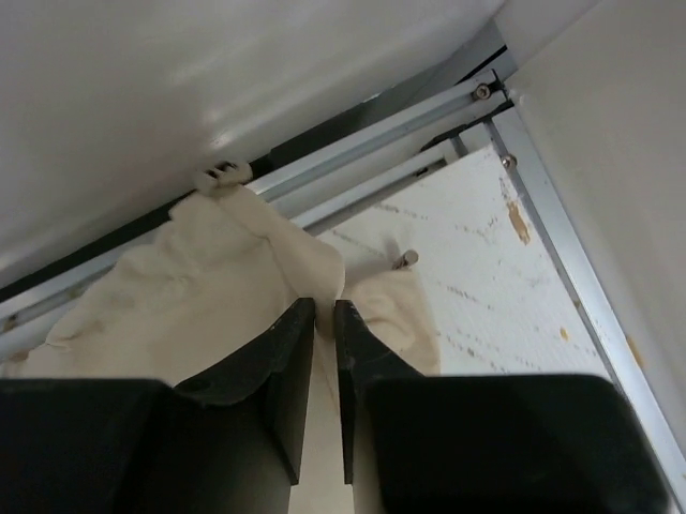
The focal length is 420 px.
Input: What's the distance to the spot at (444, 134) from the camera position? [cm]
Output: 30.3 centimetres
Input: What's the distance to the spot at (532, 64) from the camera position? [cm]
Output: 26.6 centimetres
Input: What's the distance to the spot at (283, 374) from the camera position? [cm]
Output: 8.1 centimetres
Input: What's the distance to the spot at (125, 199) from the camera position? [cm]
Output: 25.1 centimetres
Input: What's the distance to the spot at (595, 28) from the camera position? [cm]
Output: 21.6 centimetres
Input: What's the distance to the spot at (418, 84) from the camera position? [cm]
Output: 31.5 centimetres
